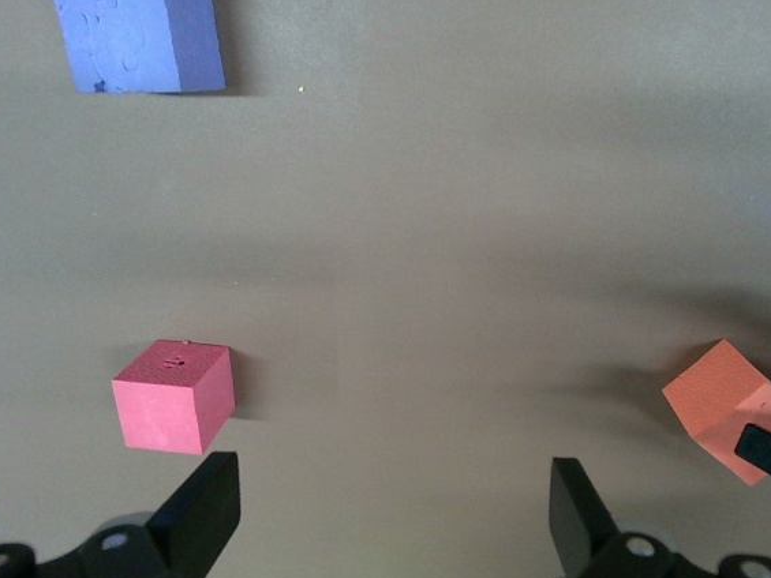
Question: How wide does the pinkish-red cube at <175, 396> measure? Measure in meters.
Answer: Approx. 0.087 meters.

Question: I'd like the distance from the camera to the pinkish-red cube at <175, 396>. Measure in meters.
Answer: Approx. 0.370 meters.

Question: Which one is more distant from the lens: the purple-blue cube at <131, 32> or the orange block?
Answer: The orange block.

